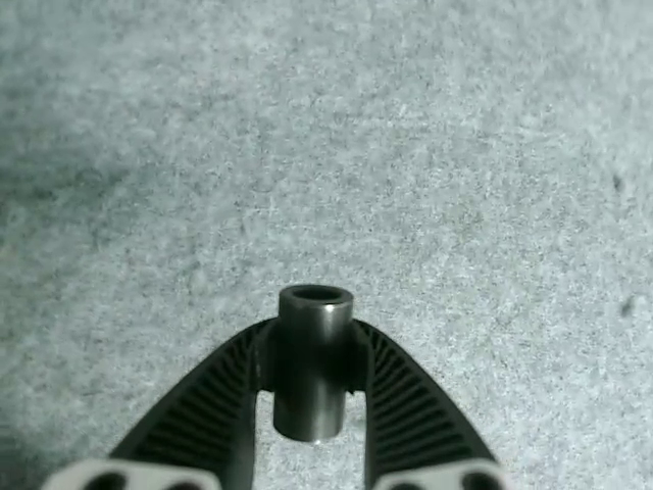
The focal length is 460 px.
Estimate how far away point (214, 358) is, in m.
0.105
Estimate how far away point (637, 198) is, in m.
0.304
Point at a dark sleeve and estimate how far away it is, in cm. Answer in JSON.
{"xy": [311, 362], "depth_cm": 11.8}
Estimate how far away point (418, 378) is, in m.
0.101
